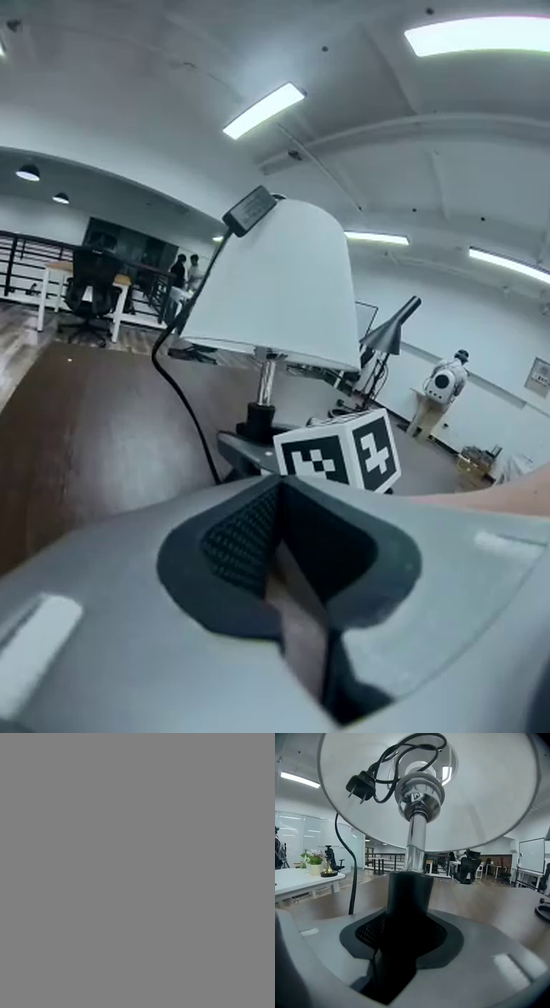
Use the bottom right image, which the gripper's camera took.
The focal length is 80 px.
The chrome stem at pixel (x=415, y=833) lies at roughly 86 mm from the camera.
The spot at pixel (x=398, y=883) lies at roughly 74 mm from the camera.
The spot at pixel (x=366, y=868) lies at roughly 4268 mm from the camera.
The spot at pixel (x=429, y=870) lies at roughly 2834 mm from the camera.
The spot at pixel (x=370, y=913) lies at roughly 78 mm from the camera.
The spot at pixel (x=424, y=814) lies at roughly 93 mm from the camera.
